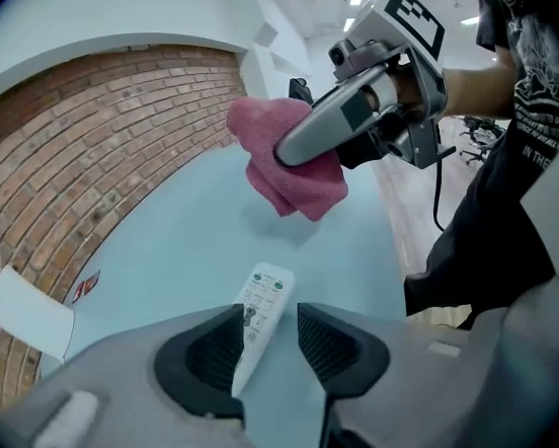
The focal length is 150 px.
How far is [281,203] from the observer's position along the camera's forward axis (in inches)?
5.82

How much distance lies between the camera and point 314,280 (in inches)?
6.24

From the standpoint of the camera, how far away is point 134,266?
0.228 meters

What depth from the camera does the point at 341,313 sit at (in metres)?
0.084

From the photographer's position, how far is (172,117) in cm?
57.4

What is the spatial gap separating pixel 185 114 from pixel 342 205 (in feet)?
3.039

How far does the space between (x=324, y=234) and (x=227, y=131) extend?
1.132m

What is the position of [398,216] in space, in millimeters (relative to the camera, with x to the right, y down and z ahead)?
(1108, -77, 1239)

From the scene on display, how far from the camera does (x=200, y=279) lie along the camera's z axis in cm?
18.5

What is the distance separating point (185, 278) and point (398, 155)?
0.302 metres

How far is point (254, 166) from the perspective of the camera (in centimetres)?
13.3

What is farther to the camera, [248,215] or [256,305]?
[248,215]

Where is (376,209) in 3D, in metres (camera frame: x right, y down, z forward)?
(0.146, -0.023, 0.212)

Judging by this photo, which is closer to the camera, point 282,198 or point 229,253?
point 282,198

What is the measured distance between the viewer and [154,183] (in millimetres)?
542

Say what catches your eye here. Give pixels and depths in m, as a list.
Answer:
- remote control (263, 302): 0.135 m

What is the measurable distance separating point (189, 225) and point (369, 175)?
374 mm

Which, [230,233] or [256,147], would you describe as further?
[230,233]
